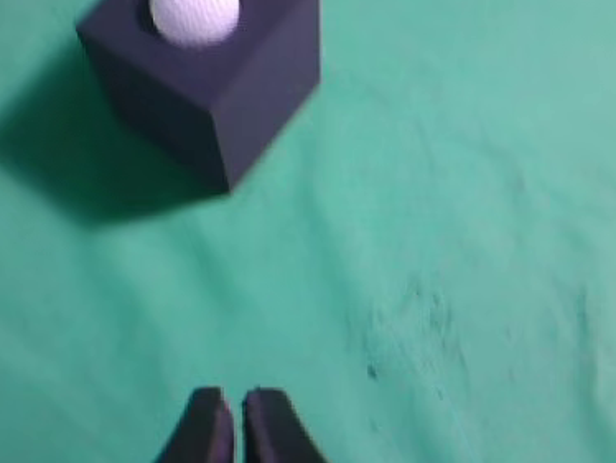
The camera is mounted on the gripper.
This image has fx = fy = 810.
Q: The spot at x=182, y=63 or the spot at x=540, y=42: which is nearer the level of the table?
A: the spot at x=540, y=42
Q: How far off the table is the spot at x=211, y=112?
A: approximately 81 millimetres
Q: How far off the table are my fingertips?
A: approximately 254 millimetres
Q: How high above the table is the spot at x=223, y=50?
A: approximately 83 millimetres
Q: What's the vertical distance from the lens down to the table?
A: approximately 374 millimetres
